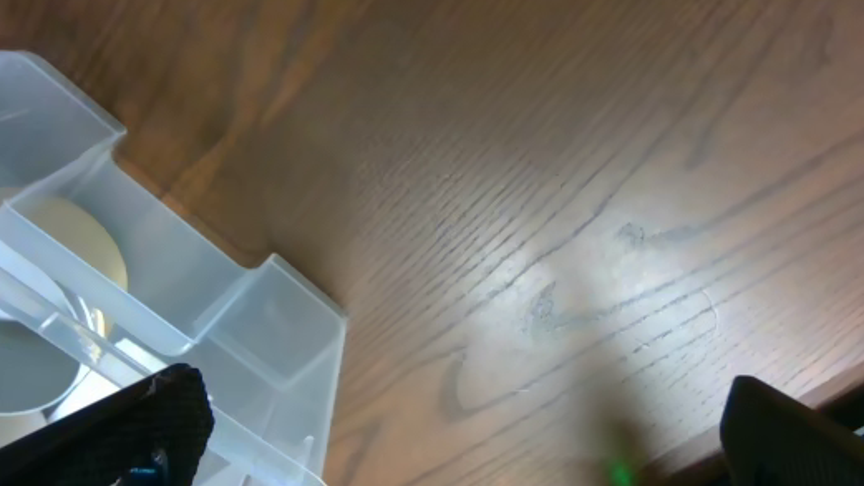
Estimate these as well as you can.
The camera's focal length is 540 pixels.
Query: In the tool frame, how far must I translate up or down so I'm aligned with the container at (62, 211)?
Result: 1.8 inches down.
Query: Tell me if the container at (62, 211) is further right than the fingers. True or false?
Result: False.
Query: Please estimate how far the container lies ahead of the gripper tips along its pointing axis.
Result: 7.5 inches.
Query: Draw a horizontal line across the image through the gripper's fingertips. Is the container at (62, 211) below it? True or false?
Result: False.
